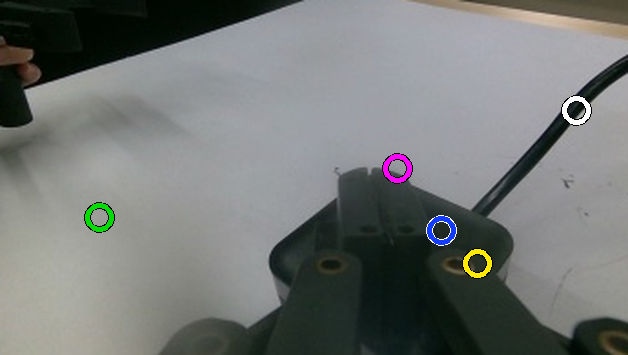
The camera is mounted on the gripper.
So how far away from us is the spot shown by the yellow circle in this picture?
2.7 inches
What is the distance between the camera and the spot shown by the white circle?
6.8 inches
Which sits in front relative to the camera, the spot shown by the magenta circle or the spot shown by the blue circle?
the spot shown by the blue circle
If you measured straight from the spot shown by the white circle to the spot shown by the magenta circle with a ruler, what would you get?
4.0 inches
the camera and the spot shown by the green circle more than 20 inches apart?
no
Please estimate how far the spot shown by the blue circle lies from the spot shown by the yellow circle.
1.8 inches
